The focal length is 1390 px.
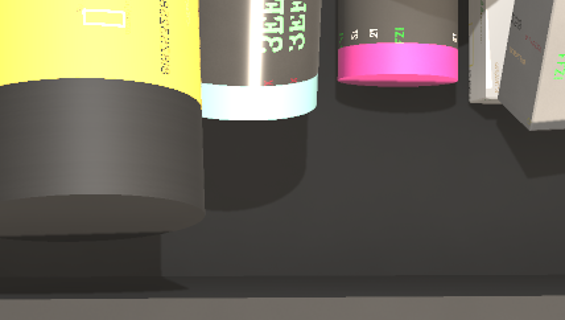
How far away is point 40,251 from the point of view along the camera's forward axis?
2.307 feet

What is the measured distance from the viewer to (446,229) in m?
0.719

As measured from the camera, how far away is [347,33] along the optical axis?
676 mm

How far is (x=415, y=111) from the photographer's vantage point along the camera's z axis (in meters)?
0.721

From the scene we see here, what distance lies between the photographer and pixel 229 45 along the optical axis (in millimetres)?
587

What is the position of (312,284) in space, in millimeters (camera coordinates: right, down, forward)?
(13, 54, 601)

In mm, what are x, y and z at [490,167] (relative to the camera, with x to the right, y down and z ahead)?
(109, 4, 723)

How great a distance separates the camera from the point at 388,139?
0.719 m

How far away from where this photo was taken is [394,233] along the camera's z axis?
717mm

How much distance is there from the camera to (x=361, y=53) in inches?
26.31

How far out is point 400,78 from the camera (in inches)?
26.83
